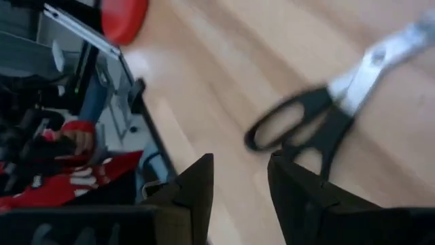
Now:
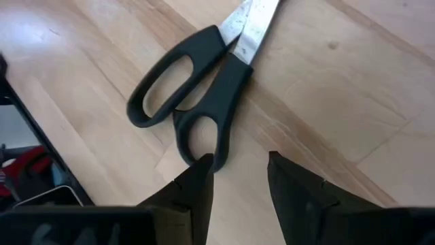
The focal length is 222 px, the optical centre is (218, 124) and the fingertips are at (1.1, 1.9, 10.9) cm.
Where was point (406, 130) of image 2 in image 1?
out of view
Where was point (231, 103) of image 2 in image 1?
[335, 143]
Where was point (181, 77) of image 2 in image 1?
[293, 120]
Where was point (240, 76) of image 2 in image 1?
[344, 124]
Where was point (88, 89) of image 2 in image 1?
[206, 114]
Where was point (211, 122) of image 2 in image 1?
[316, 154]
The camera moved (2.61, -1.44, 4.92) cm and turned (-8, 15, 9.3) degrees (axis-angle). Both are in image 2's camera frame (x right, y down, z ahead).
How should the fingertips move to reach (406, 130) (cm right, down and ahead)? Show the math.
In image 1: out of view, so can't triangulate
Depth ≈ 8.8 cm
Right of the camera ≈ 7.6 cm
Down from the camera ≈ 0.3 cm
Offset = (right, down, depth) − fingertips = (7.6, 0.3, 8.8) − (1.1, 1.9, 10.9) = (6.5, -1.6, -2.1) cm
Would closing now pinch that exact spot? no
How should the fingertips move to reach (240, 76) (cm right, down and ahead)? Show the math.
In image 1: (344, 124)
Lens distortion: too large to triangulate
Depth ≈ 11.4 cm
Right of the camera = (x − centre x) × depth / focal length = (240 − 218) × 11.4 / 222 = 1.1 cm
Down from the camera = (y − centre y) × depth / focal length = (76 − 124) × 11.4 / 222 = -2.5 cm
Offset = (right, down, depth) − fingertips = (1.1, -2.5, 11.4) − (1.1, 1.9, 10.9) = (0.0, -4.4, 0.5) cm
Would closing now pinch that exact spot? no
